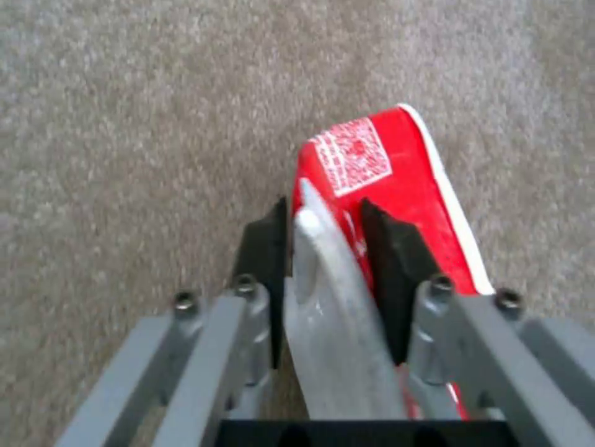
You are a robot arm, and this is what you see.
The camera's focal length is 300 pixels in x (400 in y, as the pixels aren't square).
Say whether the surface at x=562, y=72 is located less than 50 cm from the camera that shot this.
Yes.
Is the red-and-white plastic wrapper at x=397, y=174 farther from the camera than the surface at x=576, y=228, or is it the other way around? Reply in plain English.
Farther: the surface at x=576, y=228
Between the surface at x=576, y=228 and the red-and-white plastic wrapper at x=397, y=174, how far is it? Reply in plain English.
I'd say 13.9 cm.
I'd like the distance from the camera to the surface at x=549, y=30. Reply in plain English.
I'd estimate 22.5 cm.
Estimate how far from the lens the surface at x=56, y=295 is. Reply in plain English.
The camera is 11.7 cm from the surface at x=56, y=295.
